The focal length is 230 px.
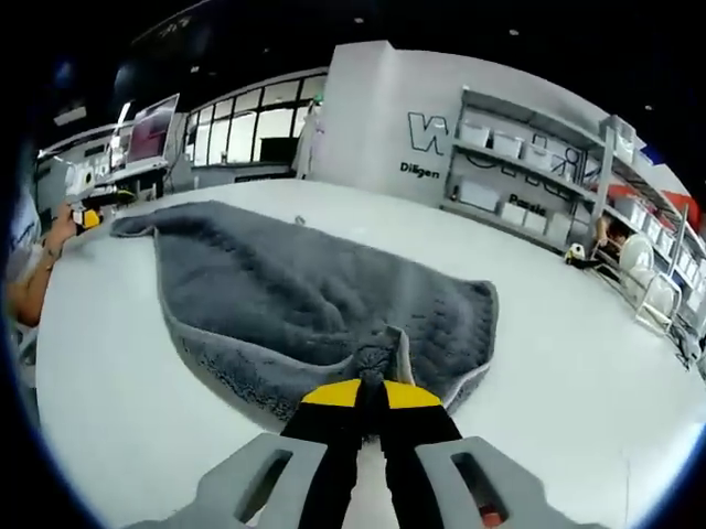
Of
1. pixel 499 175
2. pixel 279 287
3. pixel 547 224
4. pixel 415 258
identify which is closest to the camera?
pixel 279 287

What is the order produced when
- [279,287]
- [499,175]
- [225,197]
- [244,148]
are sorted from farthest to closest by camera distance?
[244,148], [499,175], [225,197], [279,287]

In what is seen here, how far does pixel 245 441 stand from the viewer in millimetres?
91

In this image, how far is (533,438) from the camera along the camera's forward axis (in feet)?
0.35

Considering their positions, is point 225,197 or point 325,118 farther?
point 325,118

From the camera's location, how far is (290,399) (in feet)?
0.37

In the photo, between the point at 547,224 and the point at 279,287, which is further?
the point at 547,224

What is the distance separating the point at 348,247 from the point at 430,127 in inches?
100.24

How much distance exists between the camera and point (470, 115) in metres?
1.91

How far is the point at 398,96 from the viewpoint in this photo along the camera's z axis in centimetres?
208.9

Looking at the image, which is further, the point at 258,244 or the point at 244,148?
the point at 244,148

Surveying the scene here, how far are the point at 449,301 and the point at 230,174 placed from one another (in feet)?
8.15

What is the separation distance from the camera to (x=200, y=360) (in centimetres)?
12.7

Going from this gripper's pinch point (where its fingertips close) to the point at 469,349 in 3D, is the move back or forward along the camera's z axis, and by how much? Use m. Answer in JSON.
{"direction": "forward", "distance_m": 0.045}

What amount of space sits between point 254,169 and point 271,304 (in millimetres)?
2500

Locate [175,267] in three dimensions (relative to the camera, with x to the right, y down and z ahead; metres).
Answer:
(-0.227, -0.009, 0.212)

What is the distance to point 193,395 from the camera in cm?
10.5

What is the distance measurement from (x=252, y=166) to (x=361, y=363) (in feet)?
8.47

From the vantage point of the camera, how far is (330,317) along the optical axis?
0.19 m

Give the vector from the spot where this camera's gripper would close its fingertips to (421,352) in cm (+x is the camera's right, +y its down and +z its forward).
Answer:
(3.1, 0.2, 3.7)

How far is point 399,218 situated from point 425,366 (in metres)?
0.53

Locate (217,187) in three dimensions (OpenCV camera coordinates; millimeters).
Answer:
(-603, -358, 769)

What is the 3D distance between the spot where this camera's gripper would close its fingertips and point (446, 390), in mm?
46

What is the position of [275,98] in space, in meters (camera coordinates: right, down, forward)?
(-1.658, -3.258, 3.148)

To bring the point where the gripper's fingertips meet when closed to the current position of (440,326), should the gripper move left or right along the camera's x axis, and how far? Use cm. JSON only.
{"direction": "right", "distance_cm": 5.5}

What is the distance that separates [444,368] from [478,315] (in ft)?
0.32

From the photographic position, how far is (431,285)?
0.855 feet
